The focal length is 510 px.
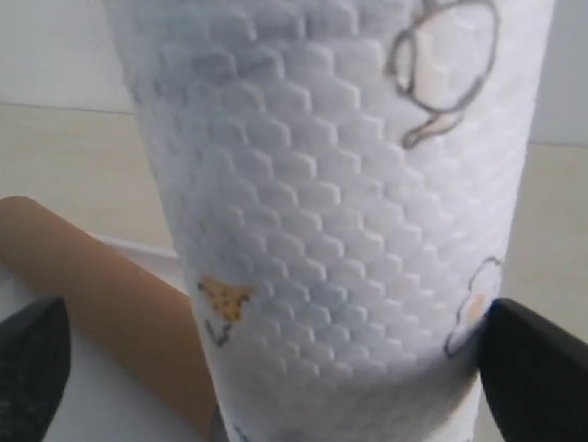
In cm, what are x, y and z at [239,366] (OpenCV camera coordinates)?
(-1.3, 3.4, 12.1)

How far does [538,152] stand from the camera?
1.474 ft

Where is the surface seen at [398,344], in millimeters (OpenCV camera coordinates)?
(21, 25, 105)

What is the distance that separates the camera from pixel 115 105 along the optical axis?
0.607m

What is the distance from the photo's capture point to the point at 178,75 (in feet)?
0.253

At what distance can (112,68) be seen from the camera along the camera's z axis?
0.571m

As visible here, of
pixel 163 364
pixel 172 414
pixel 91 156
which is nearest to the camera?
pixel 163 364

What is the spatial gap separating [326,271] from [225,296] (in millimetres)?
25

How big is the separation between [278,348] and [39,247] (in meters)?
0.284

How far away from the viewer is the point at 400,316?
3.94 inches

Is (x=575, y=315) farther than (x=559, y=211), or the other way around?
(x=559, y=211)

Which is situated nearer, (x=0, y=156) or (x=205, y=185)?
(x=205, y=185)

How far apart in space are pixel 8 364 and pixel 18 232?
11.55 inches

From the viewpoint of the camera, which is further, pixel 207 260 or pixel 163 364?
pixel 163 364

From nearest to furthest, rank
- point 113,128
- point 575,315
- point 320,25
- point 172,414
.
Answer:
point 320,25 < point 172,414 < point 575,315 < point 113,128

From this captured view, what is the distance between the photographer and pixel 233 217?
9.0 centimetres

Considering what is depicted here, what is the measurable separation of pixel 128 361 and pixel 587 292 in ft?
0.906

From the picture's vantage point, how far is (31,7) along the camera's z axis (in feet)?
1.808

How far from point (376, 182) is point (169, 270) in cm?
31.6

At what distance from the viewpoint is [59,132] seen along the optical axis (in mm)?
597

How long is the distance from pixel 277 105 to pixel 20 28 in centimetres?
62.4

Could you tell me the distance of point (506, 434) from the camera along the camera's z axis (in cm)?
11.4

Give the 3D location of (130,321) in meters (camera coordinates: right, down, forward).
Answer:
(-0.090, 0.055, 0.284)
